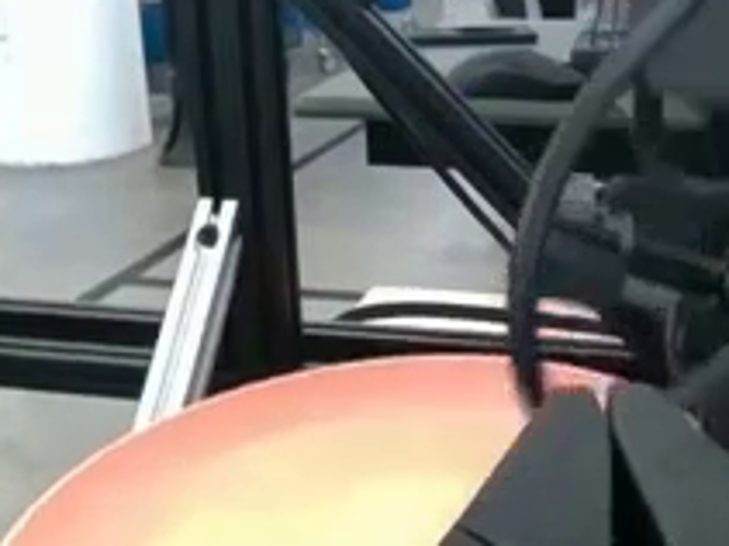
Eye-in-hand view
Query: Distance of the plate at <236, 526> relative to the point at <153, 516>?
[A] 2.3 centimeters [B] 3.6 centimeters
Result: [B] 3.6 centimeters
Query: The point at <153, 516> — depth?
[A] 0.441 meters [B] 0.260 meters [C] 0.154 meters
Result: [A] 0.441 meters
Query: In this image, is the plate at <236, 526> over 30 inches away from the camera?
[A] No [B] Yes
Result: [A] No
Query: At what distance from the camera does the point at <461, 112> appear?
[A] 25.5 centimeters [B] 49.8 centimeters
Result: [B] 49.8 centimeters
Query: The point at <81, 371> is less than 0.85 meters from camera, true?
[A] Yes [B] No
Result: [A] Yes
